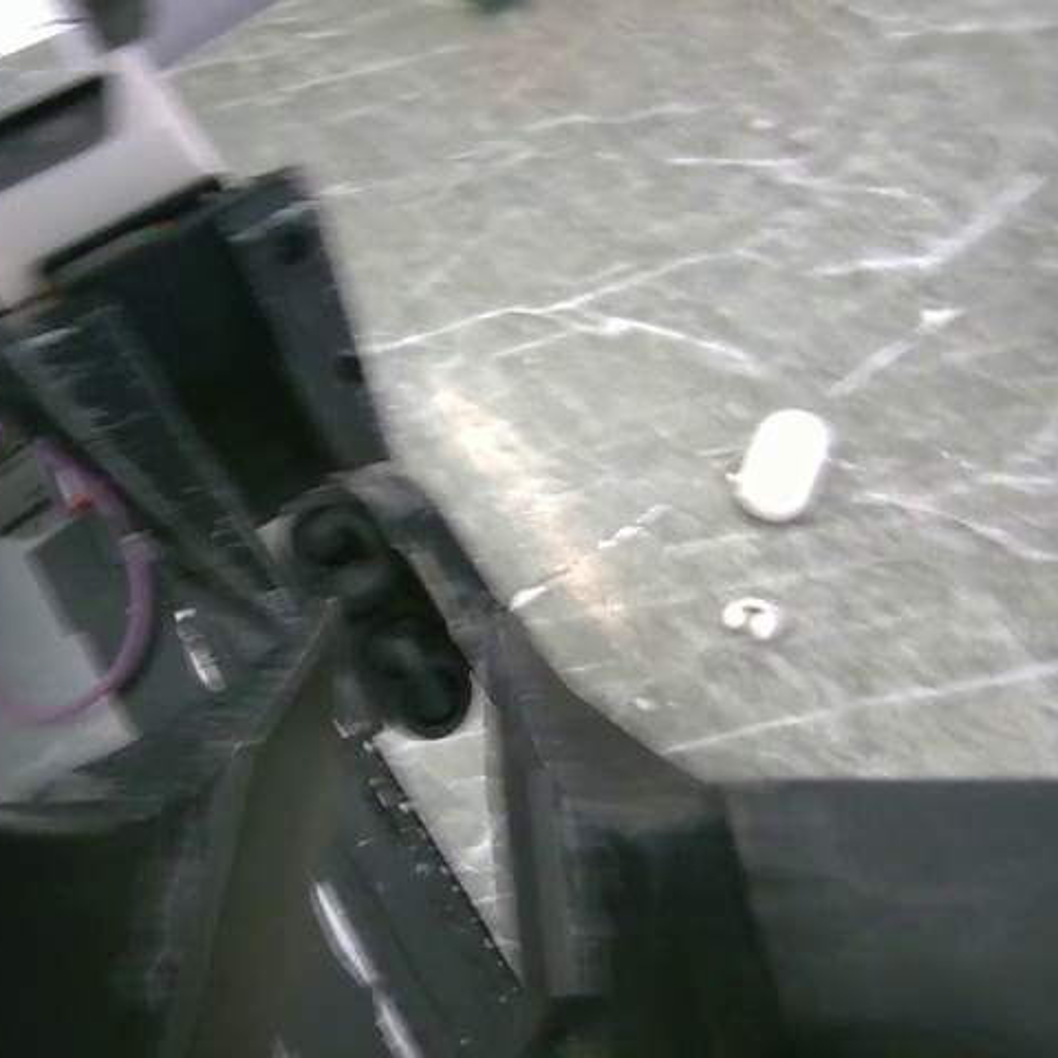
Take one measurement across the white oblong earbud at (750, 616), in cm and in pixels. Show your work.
Actual span ≈ 2.9 cm
Opposite edges: (726, 607), (780, 627)
Span in pixels = √((780 − 726)² + (627 − 607)²) = 58 px
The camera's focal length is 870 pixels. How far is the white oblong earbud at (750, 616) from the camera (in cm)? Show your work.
Distance = focal length × actual span ÷ span in pixels = 870 × 2.9 ÷ 58 = 43.5 cm
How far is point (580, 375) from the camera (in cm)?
53.8
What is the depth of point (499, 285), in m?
0.57
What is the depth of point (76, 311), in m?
0.18
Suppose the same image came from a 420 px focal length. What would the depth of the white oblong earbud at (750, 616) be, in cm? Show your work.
Distance = focal length × actual span ÷ span in pixels = 420 × 2.9 ÷ 58 = 21.0 cm
